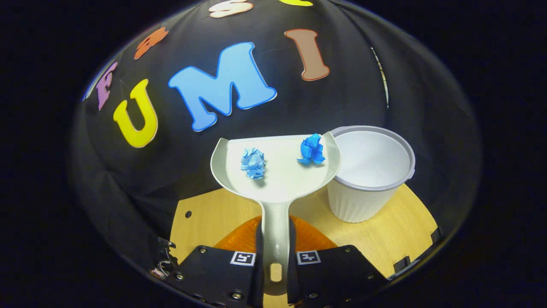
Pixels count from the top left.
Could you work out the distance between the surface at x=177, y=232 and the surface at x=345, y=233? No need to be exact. ~0.71 meters
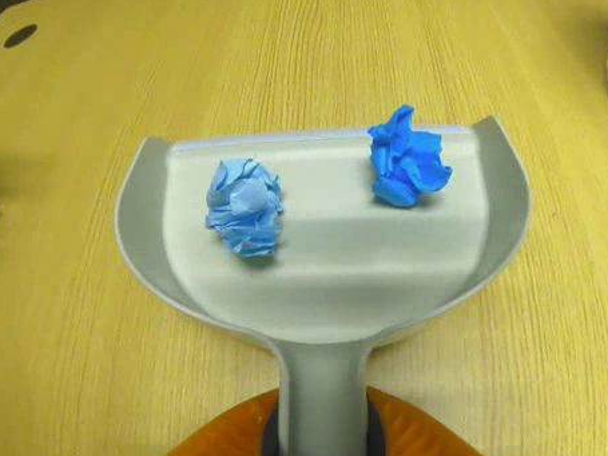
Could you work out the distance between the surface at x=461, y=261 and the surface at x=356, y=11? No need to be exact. ~0.25 meters
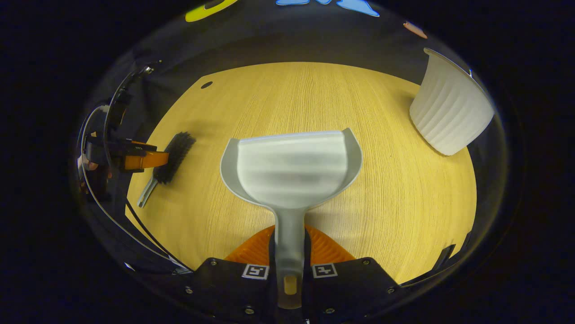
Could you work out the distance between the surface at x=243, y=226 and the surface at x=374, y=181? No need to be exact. ~0.21 meters
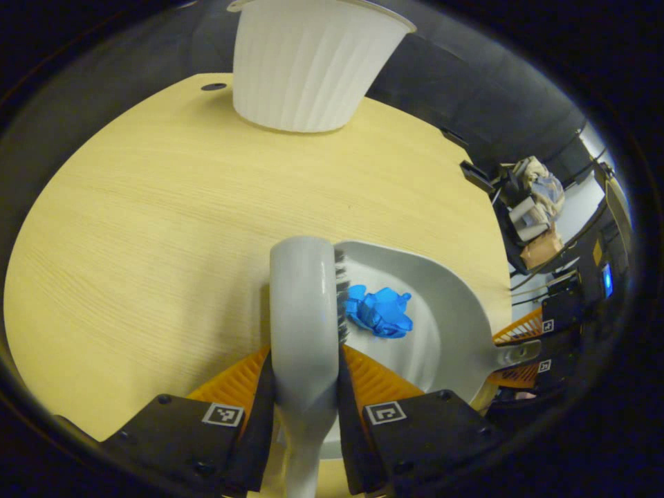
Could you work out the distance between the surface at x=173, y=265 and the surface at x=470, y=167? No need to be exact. ~0.52 meters
